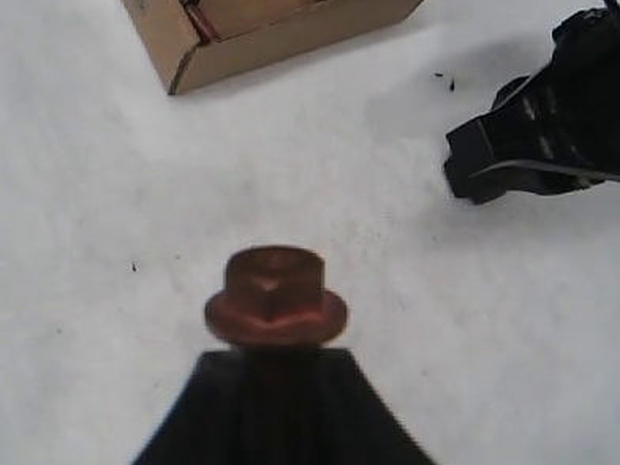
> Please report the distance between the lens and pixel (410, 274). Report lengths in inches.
roughly 15.4 inches
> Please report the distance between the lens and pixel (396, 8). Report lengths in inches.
roughly 16.0 inches
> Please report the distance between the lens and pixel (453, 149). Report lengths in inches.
roughly 15.6 inches
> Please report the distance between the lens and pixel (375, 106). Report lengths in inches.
roughly 16.1 inches
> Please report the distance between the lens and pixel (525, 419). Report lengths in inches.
roughly 15.5 inches
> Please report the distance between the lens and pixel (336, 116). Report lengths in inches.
roughly 15.7 inches
